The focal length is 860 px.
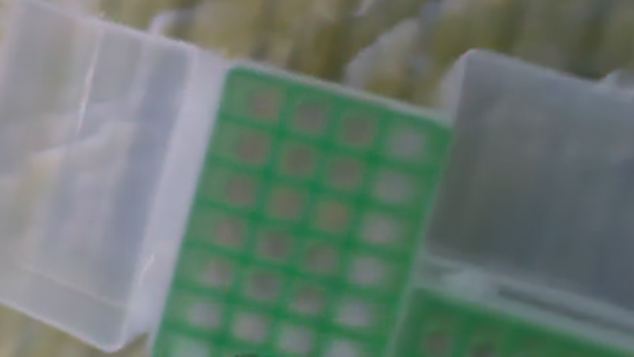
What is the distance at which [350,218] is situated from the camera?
1.054 feet

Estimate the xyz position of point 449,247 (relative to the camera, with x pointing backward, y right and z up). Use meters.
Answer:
(-0.463, 0.068, -0.035)

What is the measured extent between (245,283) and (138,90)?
15.9cm

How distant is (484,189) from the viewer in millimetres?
460

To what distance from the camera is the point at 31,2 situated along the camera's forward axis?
1.410 feet

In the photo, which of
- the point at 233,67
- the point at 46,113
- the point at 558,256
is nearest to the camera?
the point at 233,67

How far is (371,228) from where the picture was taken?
0.323 m

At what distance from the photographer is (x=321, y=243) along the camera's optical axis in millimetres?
322

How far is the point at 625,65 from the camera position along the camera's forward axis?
45.6 cm

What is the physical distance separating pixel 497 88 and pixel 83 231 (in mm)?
228

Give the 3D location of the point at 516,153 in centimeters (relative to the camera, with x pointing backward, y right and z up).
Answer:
(-45.8, 10.1, 1.3)

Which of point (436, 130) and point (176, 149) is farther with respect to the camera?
point (176, 149)

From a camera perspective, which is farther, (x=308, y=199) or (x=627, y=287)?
(x=627, y=287)

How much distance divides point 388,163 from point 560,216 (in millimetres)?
177

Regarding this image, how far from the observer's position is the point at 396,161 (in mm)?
319

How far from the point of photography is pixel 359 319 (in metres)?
0.328

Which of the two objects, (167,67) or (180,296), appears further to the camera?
(167,67)

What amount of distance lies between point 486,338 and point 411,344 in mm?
27

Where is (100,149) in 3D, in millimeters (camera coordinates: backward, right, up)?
(-443, -113, 15)

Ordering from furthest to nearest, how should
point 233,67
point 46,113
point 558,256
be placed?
point 558,256 → point 46,113 → point 233,67

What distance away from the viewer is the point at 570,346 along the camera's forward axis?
0.336 metres

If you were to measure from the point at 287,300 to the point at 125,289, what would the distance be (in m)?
0.159

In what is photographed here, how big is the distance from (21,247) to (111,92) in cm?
9.6
